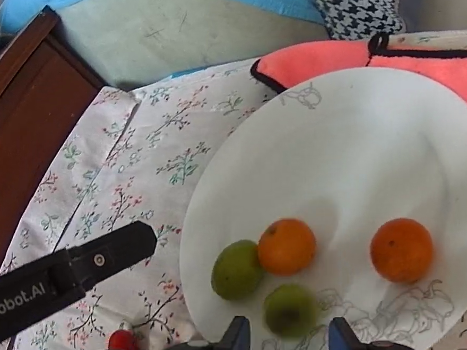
<question>If a spotlight sweeping sideways lit the small red fruit located at (122, 340) first and then the green fruit located at (291, 311), which way was it moving, right or left?</question>
<answer>right</answer>
<question>If the green fruit located at (291, 311) drifted to the left in the image, would it gain clearance from the small red fruit located at (122, 340)?</question>
<answer>no</answer>
<question>If you cut the photo in half but wanted to keep the part of the white plate located at (397, 132), which half would you throw away, left or right?</question>
<answer>left</answer>
